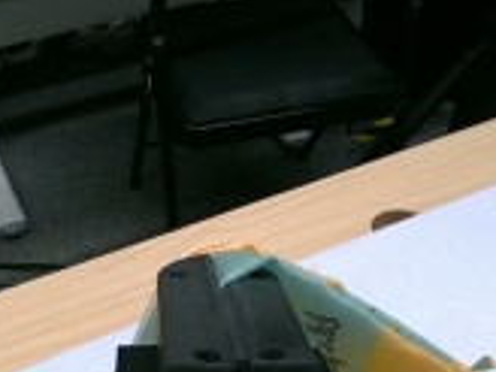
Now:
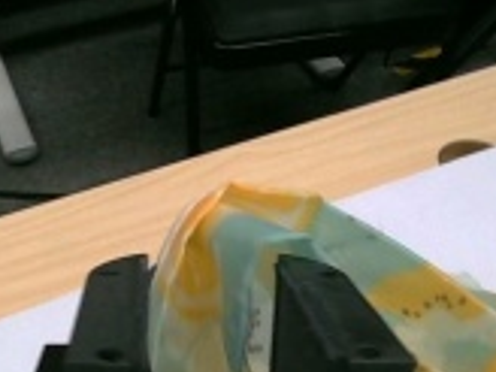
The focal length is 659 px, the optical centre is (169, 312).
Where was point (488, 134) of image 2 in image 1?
[413, 204]
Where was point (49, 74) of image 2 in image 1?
[36, 152]
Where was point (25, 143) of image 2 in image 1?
[16, 218]
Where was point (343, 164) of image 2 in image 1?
[292, 235]
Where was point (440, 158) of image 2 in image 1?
[373, 226]
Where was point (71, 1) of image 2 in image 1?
[54, 85]
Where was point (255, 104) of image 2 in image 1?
[229, 173]
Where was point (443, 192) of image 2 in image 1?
[373, 255]
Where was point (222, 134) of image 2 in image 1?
[200, 202]
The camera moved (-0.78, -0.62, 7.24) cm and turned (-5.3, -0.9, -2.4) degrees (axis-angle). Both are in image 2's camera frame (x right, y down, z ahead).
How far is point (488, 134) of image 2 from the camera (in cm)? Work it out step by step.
Same point in image 1: (413, 204)
Lens distortion: small
With the camera's turn undone = (413, 204) rotated by (5.3, 0.9, 2.4) degrees = (435, 150)
Parallax in x = 435 - 488 = -53 px
Pixels from centre = 435 - 169 = 266 px
Depth = (focal length × move right - pixels from centre × move ahead) / parallax = (659 × (-0.78) - 266 × 7.24) / (-53) = (-514.02 - 1925.84) / (-53) = -2439.86 / (-53) = 46.0 cm
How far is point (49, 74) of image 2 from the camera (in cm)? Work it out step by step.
Same point in image 1: (36, 152)
Lens distortion: small
With the camera's turn undone = (36, 152) rotated by (5.3, 0.9, 2.4) degrees = (51, 81)
Parallax in y = 81 - 74 = 7 px, too small to triangulate
Depth ≈ 160.0 cm
